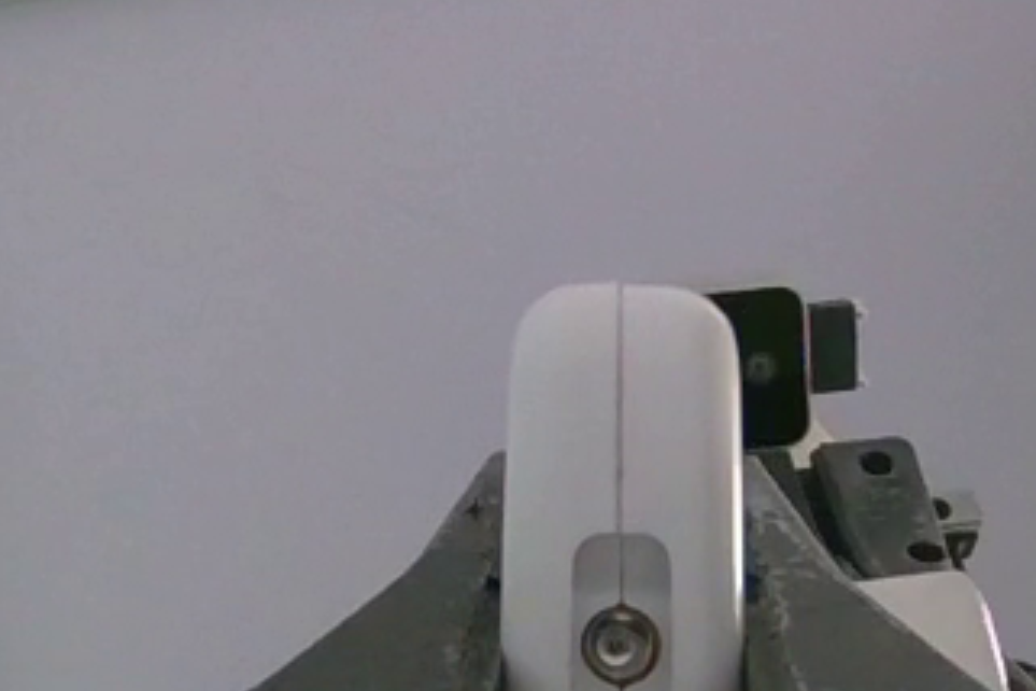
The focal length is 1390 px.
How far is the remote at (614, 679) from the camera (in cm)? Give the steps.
True size ≈ 1.6 cm
Edges: (504, 677), (740, 682)
Apparent size = √((740 - 504)² + (682 - 677)²) = 236 px
Depth = focal length · true size / apparent size = 1390 · 1.6 / 236 = 9.4 cm
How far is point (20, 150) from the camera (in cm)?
92.1
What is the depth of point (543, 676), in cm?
9.1
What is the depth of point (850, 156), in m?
0.956
